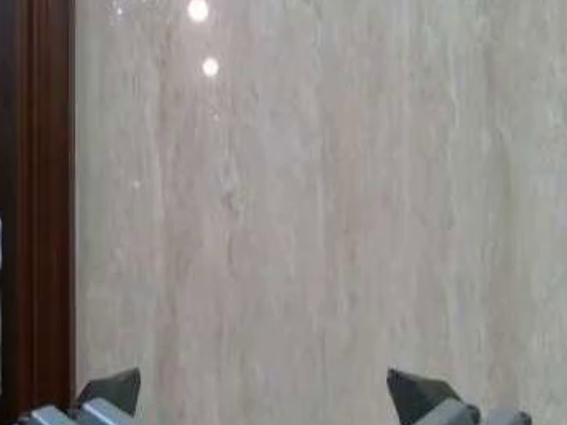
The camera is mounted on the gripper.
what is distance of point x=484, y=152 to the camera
549 millimeters
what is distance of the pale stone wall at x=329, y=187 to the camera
530 millimeters
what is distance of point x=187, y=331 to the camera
511 millimeters
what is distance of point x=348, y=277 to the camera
529 millimeters
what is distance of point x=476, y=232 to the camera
545 millimeters
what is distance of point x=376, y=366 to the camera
530 millimeters
